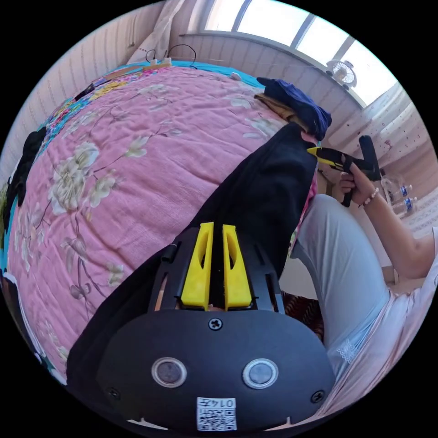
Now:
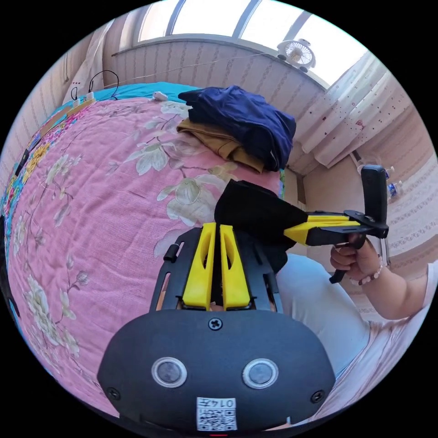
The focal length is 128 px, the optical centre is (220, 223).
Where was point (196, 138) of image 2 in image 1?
[266, 105]
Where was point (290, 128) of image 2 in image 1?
[327, 118]
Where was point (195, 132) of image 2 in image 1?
[266, 101]
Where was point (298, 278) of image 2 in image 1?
[330, 204]
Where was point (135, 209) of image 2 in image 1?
[230, 116]
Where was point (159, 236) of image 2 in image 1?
[246, 130]
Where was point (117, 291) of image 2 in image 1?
[207, 142]
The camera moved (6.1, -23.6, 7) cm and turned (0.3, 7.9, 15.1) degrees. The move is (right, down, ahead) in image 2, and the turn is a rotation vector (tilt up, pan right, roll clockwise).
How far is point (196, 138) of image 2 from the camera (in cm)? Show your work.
Same point in image 1: (266, 105)
Lens distortion: too large to triangulate
Depth ≈ 26.4 cm
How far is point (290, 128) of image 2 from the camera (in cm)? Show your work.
Same point in image 1: (327, 118)
Lens distortion: too large to triangulate
Depth ≈ 27.1 cm
